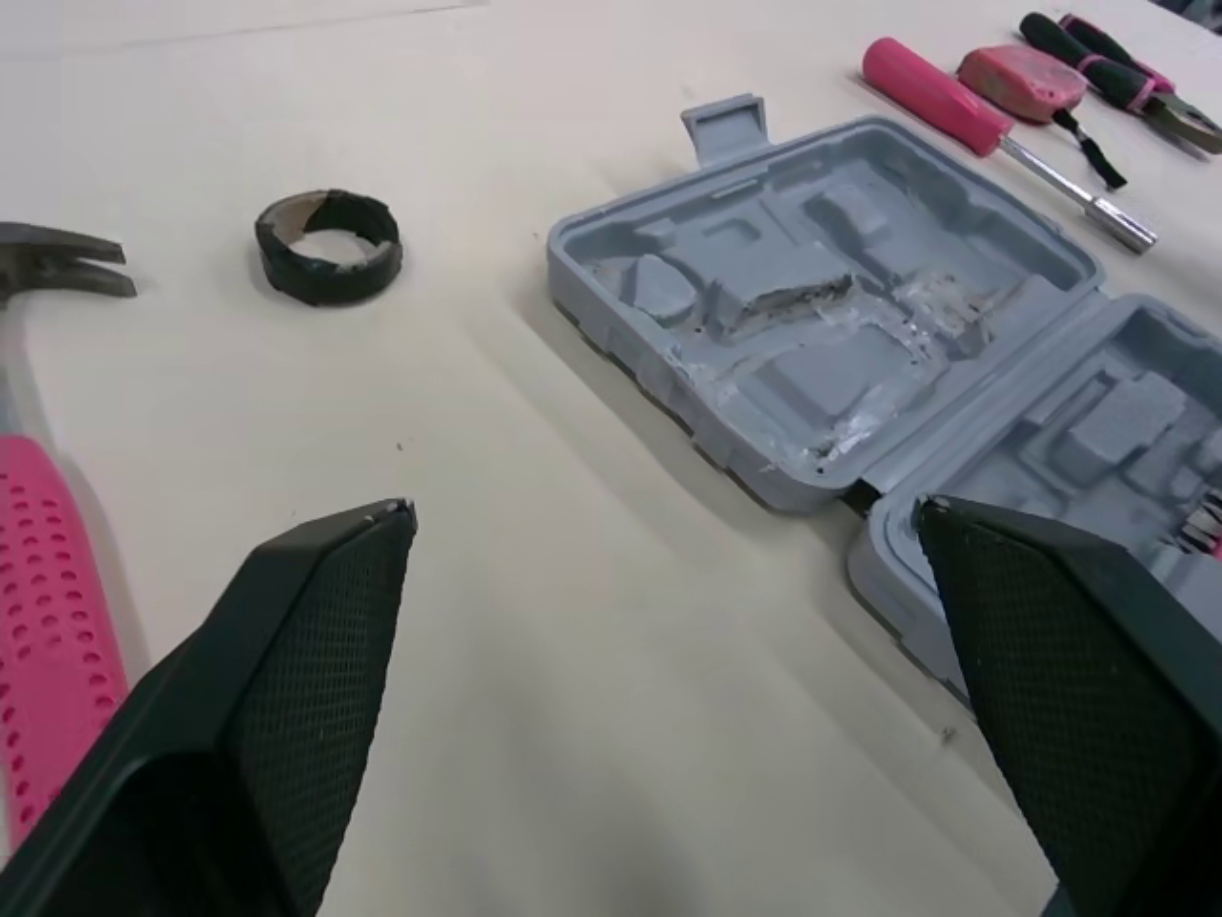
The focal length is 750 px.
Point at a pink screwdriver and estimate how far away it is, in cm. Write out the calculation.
Pixel: (898, 71)
Opposite edges: (867, 51), (1153, 242)
Apparent size = √((1153 - 867)² + (242 - 51)²) = 344 px
Real size ≈ 17.3 cm
Distance from the camera = focal length × real size / apparent size = 750 × 17.3 / 344 = 37.7 cm
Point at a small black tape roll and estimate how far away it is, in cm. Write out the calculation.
Pixel: (316, 281)
Opposite edges: (261, 262), (398, 232)
Apparent size = √((398 - 261)² + (262 - 232)²) = 140 px
Real size ≈ 4.1 cm
Distance from the camera = focal length × real size / apparent size = 750 × 4.1 / 140 = 22.0 cm
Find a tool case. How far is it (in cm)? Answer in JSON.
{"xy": [863, 325], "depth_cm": 25.6}
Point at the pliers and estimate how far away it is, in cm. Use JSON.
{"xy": [41, 258], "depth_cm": 19.8}
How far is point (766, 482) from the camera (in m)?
0.195
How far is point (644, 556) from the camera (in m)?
0.190
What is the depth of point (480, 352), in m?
0.222
